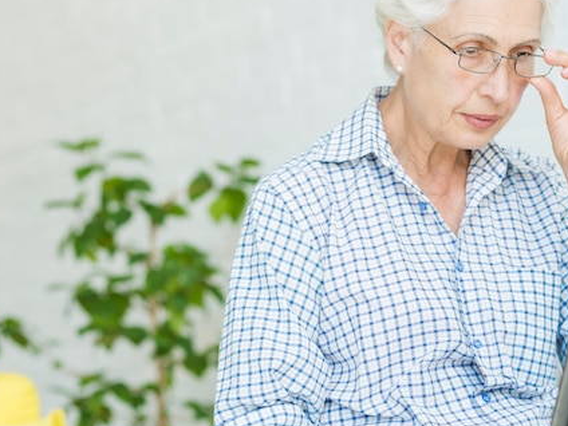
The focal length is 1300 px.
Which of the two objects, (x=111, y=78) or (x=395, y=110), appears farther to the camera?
(x=111, y=78)

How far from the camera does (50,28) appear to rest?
4071mm

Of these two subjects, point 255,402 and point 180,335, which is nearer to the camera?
point 255,402

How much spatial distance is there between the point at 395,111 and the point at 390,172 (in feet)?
0.35

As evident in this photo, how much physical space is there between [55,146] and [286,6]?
3.79ft

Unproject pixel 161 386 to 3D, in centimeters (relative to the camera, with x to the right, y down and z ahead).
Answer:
(-29, 40, 302)

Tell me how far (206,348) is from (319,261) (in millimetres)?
1551

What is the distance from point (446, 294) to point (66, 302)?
2308 millimetres

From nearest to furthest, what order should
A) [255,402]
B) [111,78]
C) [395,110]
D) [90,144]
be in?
[255,402] < [395,110] < [90,144] < [111,78]

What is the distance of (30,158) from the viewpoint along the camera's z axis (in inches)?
163

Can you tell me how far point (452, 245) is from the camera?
6.04 feet

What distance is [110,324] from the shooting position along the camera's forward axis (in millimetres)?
2949

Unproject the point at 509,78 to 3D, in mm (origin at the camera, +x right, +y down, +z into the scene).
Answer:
(310, -185, 1786)

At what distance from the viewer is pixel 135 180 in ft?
9.73

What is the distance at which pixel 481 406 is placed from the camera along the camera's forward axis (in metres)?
1.77

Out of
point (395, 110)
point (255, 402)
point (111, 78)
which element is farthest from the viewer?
point (111, 78)

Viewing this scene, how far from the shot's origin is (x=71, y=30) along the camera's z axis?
3968 millimetres

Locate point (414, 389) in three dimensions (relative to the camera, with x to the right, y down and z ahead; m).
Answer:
(0.17, 0.24, 1.74)

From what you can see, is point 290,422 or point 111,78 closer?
point 290,422

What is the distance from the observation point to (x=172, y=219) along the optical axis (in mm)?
3512

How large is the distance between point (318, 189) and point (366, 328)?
0.21 m

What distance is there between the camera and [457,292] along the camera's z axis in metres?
1.80

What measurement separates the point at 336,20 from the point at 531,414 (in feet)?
4.74
